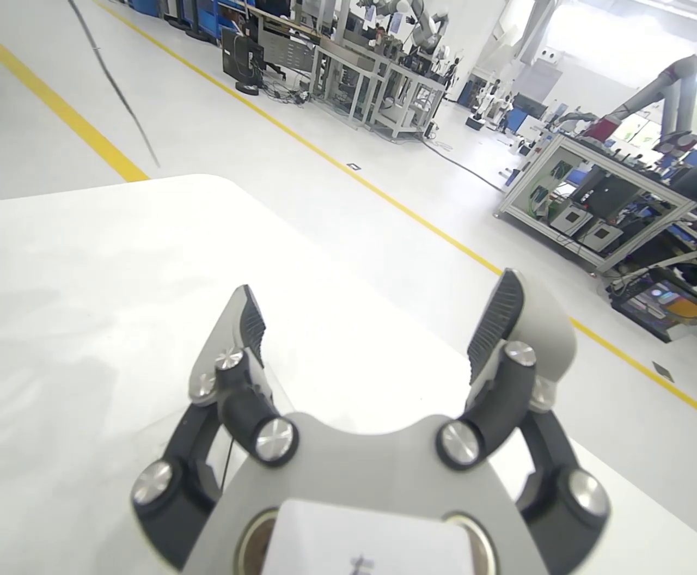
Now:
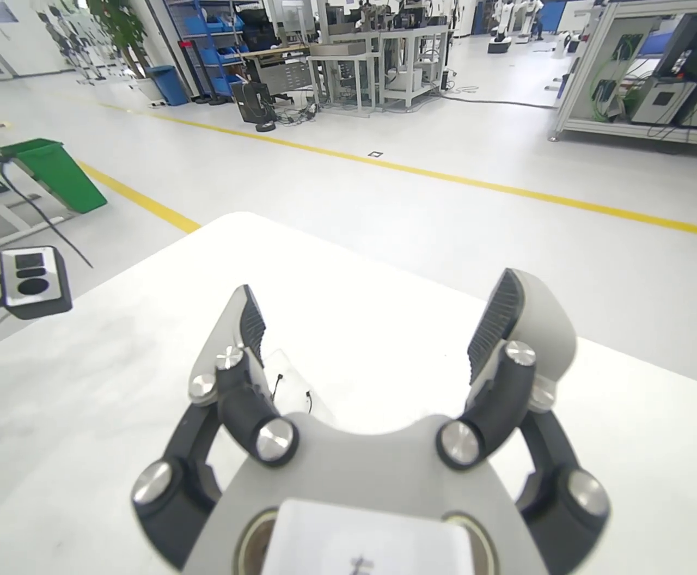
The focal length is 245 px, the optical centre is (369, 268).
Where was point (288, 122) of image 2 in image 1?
[274, 96]
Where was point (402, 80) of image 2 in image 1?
[396, 112]
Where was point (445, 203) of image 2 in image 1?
[405, 237]
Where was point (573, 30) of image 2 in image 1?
[527, 138]
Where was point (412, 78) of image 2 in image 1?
[405, 115]
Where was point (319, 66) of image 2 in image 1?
[323, 60]
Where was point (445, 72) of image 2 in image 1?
[431, 123]
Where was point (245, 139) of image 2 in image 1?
[221, 92]
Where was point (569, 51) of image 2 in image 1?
[520, 152]
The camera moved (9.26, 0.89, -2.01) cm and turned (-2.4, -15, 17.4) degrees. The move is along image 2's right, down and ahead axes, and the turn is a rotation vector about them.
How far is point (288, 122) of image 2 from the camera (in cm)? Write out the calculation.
Match in image 1: (274, 96)
Lens distortion: small
Corrected for the turn = (274, 96) rotated by (2.4, 15, -17.4) degrees = (295, 122)
Disparity in x = 295 - 288 = 7 px, too small to triangulate
Estimated depth ≈ 322.1 cm
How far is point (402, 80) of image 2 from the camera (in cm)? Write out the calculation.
Match in image 1: (396, 112)
Lens distortion: small
Corrected for the turn = (396, 112) rotated by (2.4, 15, -17.4) degrees = (410, 80)
Disparity in x = 410 - 402 = 8 px, too small to triangulate
Estimated depth ≈ 323.9 cm
